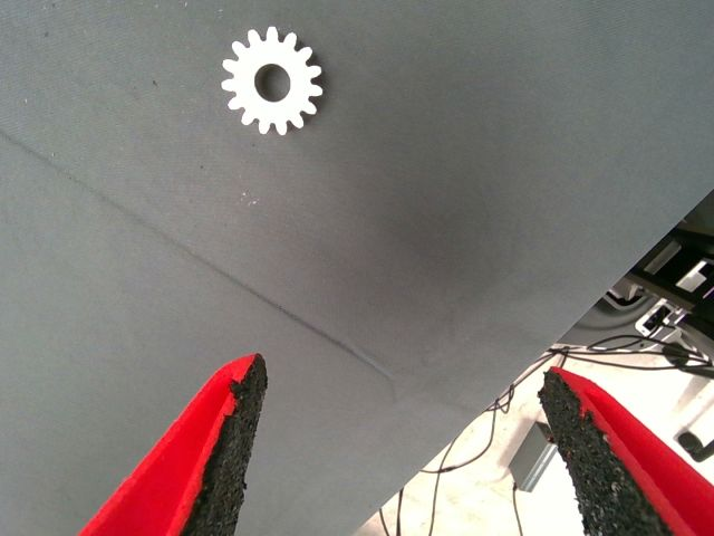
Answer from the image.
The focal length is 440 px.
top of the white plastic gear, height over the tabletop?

25 mm

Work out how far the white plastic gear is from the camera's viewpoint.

175 mm

